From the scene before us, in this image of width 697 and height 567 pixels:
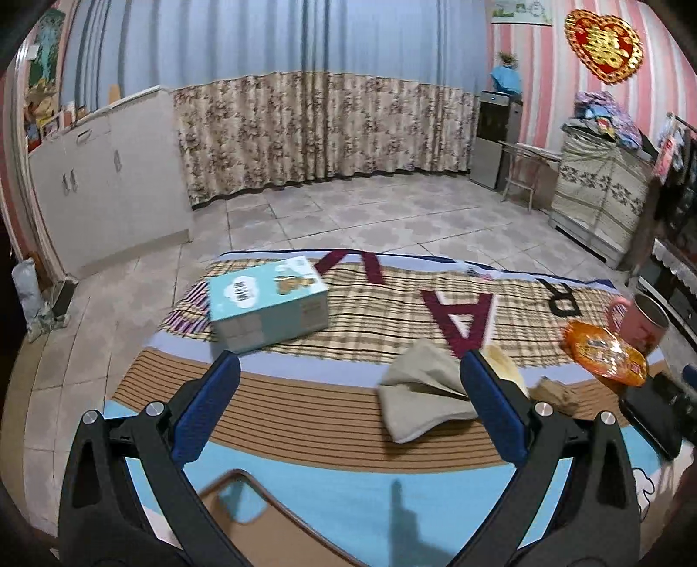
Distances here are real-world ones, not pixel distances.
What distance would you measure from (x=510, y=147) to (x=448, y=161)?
2.368 feet

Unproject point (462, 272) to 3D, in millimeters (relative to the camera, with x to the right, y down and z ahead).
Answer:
(152, -6, 337)

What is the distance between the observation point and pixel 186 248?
133.0 cm

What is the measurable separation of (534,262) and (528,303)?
1293 millimetres

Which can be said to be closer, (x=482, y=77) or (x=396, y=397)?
(x=396, y=397)

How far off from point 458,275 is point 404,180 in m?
2.218

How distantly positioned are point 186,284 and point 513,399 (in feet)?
4.237

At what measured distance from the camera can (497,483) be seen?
13.0cm

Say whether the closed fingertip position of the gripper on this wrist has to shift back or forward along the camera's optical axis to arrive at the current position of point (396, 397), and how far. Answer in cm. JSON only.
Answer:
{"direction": "forward", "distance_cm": 5.3}

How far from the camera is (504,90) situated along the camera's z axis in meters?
1.826

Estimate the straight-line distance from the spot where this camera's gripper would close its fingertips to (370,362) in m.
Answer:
0.107

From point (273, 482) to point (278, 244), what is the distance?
129.3cm

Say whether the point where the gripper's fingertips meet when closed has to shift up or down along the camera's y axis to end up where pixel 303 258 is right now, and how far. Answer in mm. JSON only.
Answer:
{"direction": "up", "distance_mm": 54}

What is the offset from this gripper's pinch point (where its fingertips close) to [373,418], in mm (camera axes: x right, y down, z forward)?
(20, 73, 54)

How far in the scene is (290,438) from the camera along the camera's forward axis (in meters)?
0.169

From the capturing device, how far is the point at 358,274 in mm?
329

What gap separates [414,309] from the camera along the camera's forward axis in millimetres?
287

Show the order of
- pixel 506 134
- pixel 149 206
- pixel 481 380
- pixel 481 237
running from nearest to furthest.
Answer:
pixel 481 380, pixel 149 206, pixel 481 237, pixel 506 134

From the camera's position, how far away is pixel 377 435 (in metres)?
0.173

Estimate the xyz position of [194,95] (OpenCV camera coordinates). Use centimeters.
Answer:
(-107.4, -126.6, 132.1)

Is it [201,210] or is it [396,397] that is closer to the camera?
[396,397]

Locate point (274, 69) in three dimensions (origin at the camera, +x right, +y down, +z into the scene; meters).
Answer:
(-0.545, -1.528, 1.485)

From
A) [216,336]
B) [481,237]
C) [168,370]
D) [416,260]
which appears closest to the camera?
[168,370]

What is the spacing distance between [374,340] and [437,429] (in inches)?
4.01

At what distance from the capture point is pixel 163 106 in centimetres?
90.0

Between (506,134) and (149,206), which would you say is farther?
(506,134)

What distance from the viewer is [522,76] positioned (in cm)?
171.6
